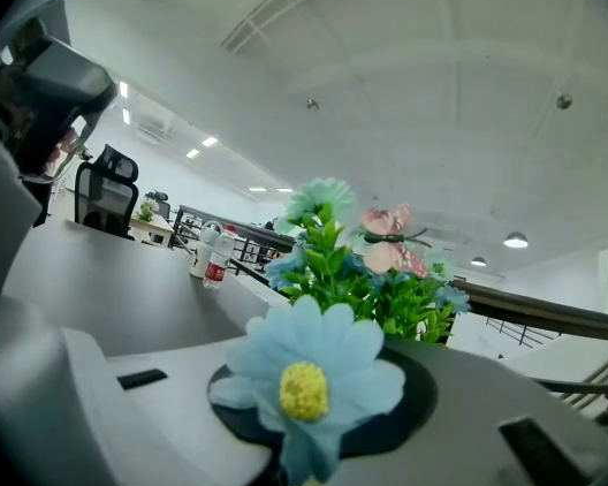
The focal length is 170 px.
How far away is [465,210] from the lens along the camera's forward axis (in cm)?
358.1

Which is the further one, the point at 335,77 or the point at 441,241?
the point at 441,241

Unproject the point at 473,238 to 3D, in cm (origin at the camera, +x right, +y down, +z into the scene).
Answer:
(551.4, -7.9, 416.5)

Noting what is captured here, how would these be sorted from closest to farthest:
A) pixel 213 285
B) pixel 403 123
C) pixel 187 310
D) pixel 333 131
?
pixel 187 310
pixel 213 285
pixel 403 123
pixel 333 131

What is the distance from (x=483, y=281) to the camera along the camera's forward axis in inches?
162.28

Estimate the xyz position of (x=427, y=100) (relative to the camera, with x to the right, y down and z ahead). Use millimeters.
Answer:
(1786, -2135, 1741)

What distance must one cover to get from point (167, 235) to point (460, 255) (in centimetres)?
718.5

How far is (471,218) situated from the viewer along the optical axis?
3.717m

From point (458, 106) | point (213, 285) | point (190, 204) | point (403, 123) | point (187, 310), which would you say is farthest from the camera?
point (190, 204)

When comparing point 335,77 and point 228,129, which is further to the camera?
point 228,129

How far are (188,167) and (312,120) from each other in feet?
18.812

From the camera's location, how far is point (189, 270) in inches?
26.57

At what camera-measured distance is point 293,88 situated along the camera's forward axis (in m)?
2.458

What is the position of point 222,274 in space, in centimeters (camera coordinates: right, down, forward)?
(-28.4, 11.0, 58.8)

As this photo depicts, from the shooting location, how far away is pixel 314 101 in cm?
197.1

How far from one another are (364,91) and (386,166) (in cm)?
196.9

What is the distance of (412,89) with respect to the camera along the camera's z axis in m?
1.696

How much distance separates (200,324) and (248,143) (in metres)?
3.139

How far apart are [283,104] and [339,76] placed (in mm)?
1092

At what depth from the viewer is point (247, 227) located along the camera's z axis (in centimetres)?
99.7

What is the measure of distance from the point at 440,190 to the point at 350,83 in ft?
10.802

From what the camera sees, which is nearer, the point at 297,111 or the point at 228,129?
the point at 228,129

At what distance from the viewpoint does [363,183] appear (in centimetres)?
472.0
